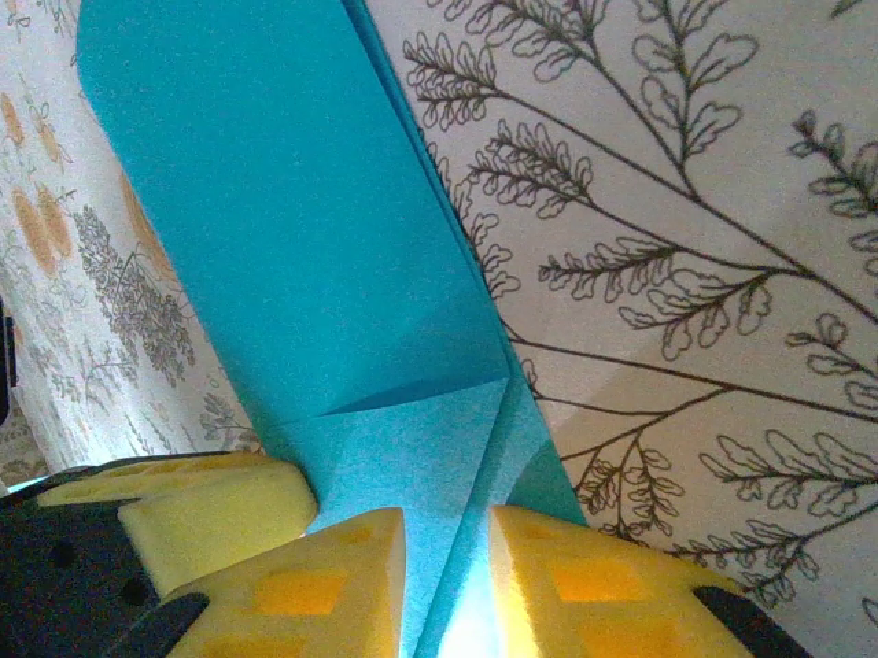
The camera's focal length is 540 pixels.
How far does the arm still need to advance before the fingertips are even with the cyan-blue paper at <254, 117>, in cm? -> 3.6 cm
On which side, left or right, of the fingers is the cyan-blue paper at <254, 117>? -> Left
